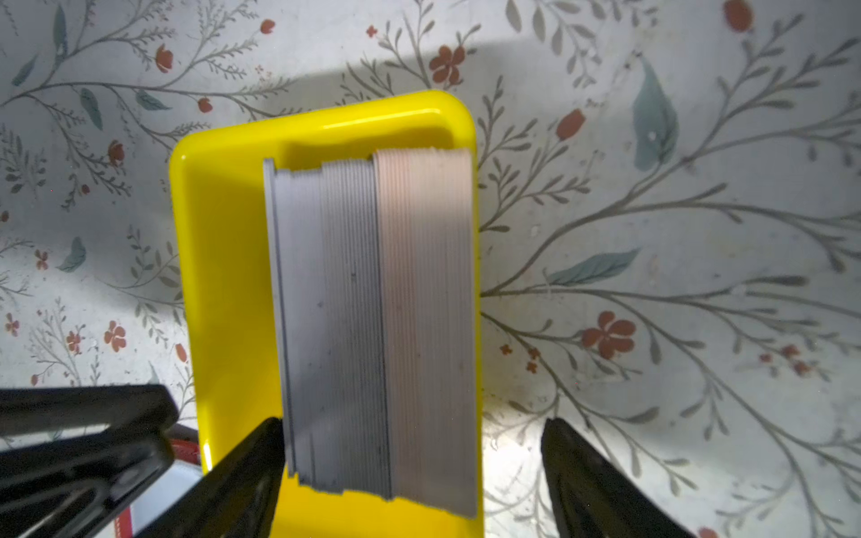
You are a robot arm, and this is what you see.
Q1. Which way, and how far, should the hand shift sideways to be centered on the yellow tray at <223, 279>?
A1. 6.4 cm to the left.

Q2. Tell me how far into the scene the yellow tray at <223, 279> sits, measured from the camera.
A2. Maybe 10.3 cm.

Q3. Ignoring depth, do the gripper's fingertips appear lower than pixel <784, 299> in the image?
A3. Yes.

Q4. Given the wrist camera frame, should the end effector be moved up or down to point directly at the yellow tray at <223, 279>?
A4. Looks like up.

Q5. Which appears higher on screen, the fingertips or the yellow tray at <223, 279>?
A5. In the image, the yellow tray at <223, 279> appears higher than the fingertips.

